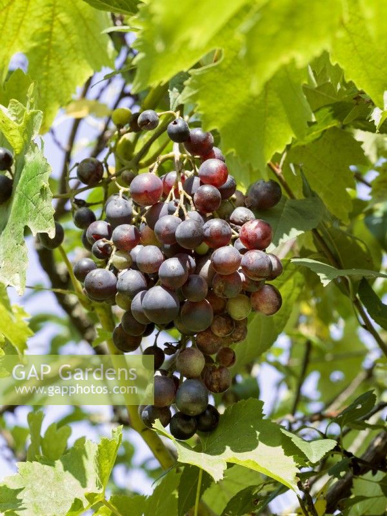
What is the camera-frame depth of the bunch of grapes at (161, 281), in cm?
118.7
